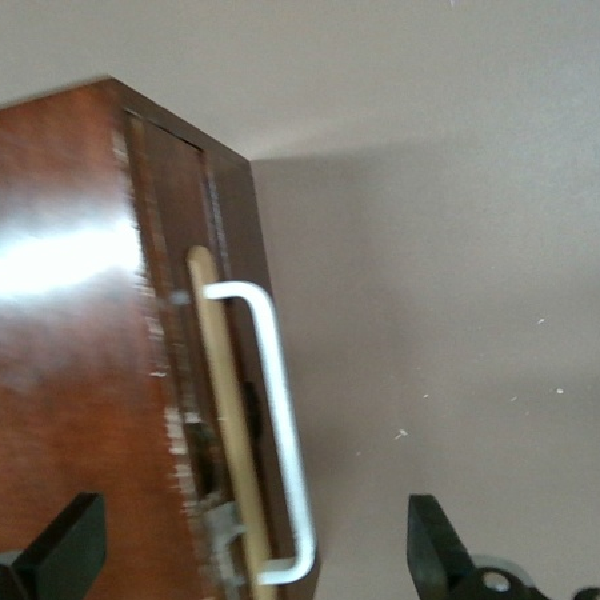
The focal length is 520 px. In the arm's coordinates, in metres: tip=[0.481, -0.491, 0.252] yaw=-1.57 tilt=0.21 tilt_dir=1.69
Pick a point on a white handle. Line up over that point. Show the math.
White handle: at (279, 572)
Going straight down, the gripper lands at: (342, 366)
Offset right in the image: about -0.016 m
Offset up in the image: about -0.080 m
Image right, in the arm's axes = (cos(yaw), sin(yaw)) = (cos(-1.57), sin(-1.57)) = (0.001, -1.000)
Image up, in the arm's axes = (-sin(yaw), cos(yaw)) = (1.000, 0.001)
Move = offset right * image right + offset up * image up = -0.016 * (0.001, -1.000) + (-0.080) * (1.000, 0.001) = (-0.080, 0.016) m
Goal = tip + move = (0.481, -0.491) + (-0.080, 0.016) = (0.401, -0.475) m
Length of the move = sqrt((-0.080)^2 + 0.016^2) = 0.082 m
Lined up to begin with (within 0.02 m)? 0.082 >= 0.02, so no
